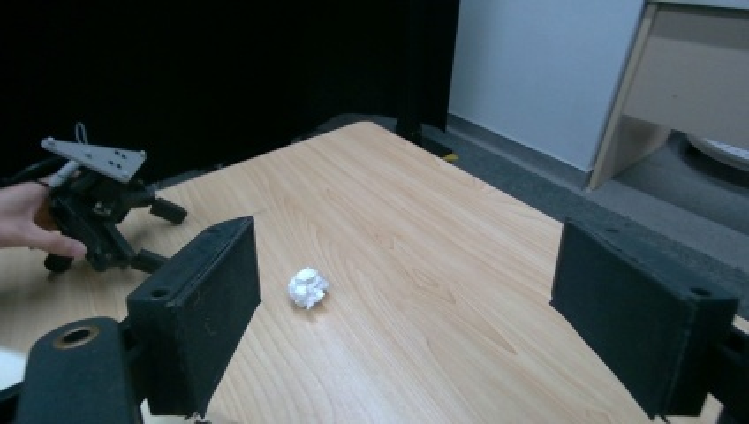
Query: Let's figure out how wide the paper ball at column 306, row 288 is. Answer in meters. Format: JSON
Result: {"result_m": 0.03}
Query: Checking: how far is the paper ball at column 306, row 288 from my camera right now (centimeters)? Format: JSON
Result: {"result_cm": 37}
